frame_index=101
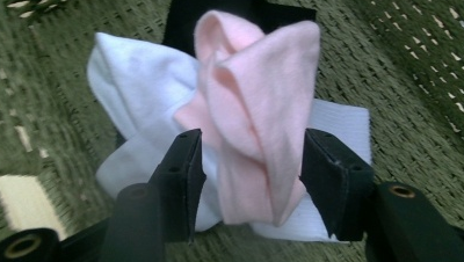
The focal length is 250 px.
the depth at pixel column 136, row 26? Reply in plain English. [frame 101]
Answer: It's roughly 210 mm from the lens.
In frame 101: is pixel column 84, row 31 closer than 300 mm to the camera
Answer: yes
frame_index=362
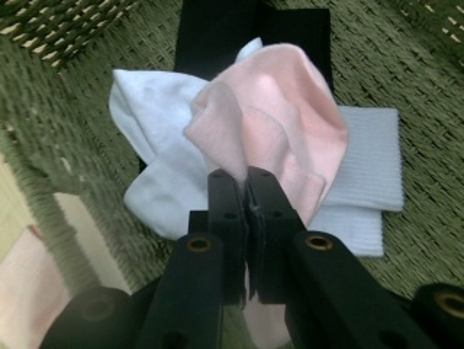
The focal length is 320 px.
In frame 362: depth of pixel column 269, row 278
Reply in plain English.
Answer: Roughly 81 mm from the viewpoint.
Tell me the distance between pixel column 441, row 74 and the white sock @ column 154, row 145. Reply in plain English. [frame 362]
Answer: Straight line: 205 mm.
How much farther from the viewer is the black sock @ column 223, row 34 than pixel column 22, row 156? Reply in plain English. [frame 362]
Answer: by 82 mm
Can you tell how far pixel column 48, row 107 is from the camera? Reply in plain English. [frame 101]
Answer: 164 mm.
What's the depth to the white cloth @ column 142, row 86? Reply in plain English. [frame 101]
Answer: Close to 173 mm.
